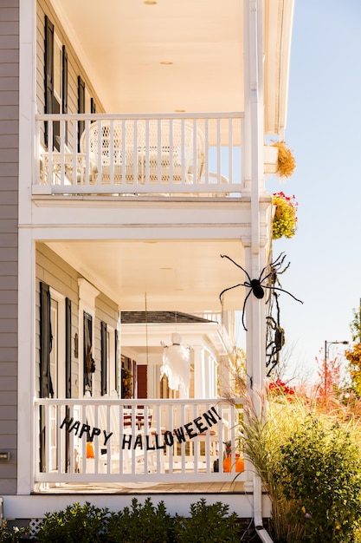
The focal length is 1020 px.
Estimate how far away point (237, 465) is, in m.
13.125
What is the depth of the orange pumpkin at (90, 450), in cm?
1426.6
